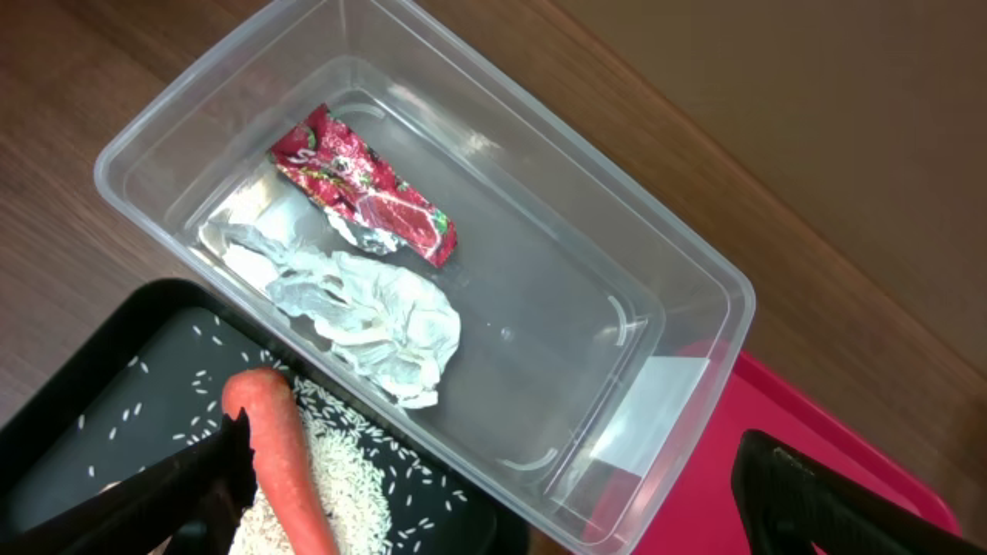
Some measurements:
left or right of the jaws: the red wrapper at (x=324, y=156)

left

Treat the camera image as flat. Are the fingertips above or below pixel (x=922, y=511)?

above

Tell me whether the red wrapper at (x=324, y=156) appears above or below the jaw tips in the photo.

above

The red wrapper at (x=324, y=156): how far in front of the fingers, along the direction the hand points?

276 mm

